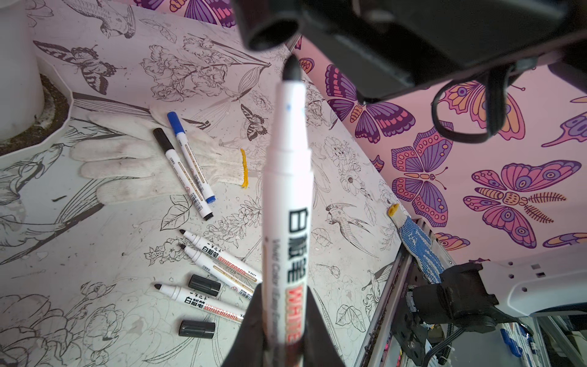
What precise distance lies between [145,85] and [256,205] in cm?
25.4

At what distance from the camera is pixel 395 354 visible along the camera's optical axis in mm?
352

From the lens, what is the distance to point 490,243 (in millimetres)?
574

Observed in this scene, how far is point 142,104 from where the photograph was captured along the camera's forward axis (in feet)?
1.02

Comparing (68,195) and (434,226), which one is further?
(434,226)

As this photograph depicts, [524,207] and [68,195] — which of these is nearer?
[68,195]

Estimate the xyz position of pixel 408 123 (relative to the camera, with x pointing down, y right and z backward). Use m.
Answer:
(-0.156, 0.371, -0.609)

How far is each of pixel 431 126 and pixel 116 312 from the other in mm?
737

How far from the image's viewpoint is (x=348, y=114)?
0.71 m

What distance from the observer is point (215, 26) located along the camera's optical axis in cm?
52.7

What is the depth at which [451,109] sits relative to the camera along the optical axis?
20.99 inches

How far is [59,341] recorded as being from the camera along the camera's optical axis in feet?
0.55

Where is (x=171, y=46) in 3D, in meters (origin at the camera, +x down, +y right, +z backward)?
(-0.245, -0.221, -0.404)

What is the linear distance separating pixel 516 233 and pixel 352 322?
0.54 metres

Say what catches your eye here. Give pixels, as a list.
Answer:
- held pen (288, 190)
- held cap (269, 31)

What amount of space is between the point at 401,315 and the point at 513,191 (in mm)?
434

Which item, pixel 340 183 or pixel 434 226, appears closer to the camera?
pixel 340 183

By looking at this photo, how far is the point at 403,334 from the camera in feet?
1.22
